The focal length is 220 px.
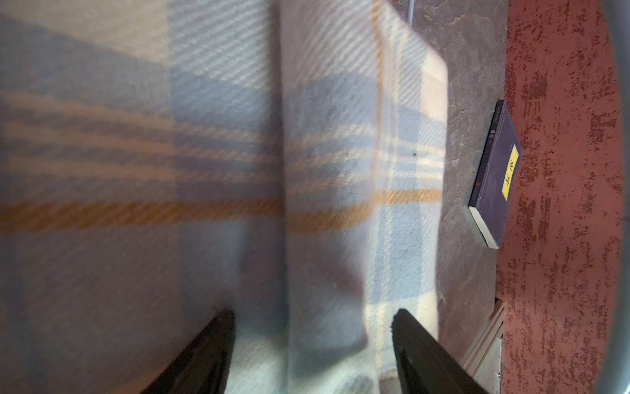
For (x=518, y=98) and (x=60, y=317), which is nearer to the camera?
(x=60, y=317)

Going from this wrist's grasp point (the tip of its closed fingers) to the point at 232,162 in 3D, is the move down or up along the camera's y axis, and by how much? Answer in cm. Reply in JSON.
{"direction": "up", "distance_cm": 6.3}

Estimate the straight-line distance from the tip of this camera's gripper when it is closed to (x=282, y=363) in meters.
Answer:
0.030

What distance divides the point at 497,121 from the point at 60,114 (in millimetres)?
456

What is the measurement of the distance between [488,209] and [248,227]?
1.232 ft

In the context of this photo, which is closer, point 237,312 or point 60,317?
point 60,317

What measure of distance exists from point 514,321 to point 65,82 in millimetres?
684

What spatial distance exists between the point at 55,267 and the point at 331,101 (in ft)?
0.313

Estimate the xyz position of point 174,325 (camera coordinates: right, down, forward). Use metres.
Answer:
(-0.049, 0.044, 0.079)

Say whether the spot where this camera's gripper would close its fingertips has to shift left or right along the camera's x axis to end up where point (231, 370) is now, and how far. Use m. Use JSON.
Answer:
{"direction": "left", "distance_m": 0.034}

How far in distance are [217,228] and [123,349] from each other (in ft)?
0.146

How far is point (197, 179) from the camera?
80 millimetres

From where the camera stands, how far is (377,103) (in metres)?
0.092

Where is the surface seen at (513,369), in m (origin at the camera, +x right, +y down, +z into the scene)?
(0.429, 0.347, 0.470)

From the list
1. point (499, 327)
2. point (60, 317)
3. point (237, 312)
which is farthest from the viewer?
point (499, 327)

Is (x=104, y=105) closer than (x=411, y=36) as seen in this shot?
Yes

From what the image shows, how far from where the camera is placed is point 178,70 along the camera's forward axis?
0.074 m

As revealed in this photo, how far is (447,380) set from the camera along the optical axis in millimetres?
60

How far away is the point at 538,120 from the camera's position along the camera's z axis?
391 mm

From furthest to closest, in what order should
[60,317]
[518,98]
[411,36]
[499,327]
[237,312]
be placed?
[499,327], [518,98], [411,36], [237,312], [60,317]

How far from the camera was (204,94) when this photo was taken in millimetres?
79

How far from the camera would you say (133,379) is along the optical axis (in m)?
0.073

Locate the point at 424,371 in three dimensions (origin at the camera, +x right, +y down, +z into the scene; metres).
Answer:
(0.035, 0.052, 0.069)

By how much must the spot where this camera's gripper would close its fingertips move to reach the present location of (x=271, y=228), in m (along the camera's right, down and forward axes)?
(-0.018, -0.037, 0.004)

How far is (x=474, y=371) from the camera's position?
36.7 cm

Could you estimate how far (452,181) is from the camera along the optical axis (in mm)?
268

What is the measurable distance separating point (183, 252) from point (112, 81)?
5.4cm
